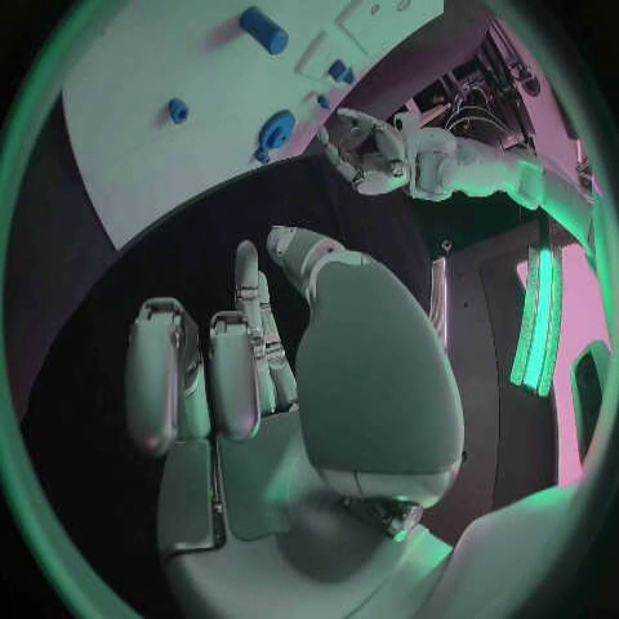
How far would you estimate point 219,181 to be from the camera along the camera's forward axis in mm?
217

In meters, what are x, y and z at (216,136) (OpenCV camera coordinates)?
(-0.098, -0.151, 0.138)

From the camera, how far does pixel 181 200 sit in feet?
0.581

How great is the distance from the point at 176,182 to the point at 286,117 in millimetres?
159

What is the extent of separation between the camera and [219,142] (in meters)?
0.151

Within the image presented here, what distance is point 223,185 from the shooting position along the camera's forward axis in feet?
0.753

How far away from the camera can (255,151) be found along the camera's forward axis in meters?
0.220

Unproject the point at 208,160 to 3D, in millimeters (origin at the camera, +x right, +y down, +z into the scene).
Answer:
(-118, -144, 161)

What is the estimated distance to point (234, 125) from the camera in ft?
0.473

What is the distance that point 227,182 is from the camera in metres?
0.234

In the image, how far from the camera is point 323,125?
0.277m

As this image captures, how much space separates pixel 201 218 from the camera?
0.699 feet

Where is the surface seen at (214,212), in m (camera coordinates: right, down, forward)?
(-0.137, -0.117, 0.226)
